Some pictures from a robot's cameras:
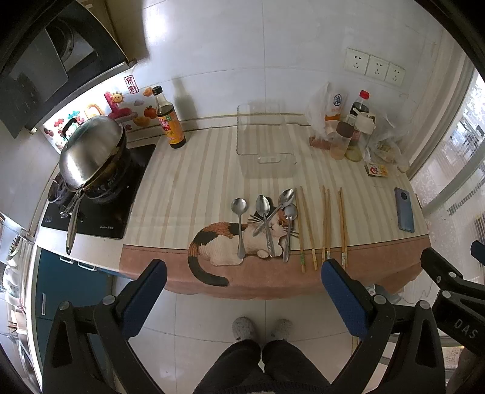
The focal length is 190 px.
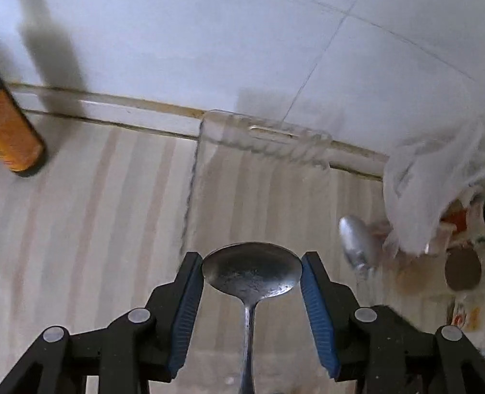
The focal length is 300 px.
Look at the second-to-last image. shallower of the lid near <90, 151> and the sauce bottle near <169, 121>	The lid.
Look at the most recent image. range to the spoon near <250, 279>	11.6 cm.
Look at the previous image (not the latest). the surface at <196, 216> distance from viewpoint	46.9 cm.
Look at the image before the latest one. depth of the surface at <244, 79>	52.5 cm.
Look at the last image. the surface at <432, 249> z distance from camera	31.3 cm.
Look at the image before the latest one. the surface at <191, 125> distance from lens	67.5 cm.
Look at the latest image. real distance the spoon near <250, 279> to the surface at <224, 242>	23.5 cm.
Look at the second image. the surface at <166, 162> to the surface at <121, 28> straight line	17.9 cm.
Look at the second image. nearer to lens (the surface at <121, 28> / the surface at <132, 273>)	The surface at <121, 28>.
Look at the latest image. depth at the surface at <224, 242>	34.8 cm.
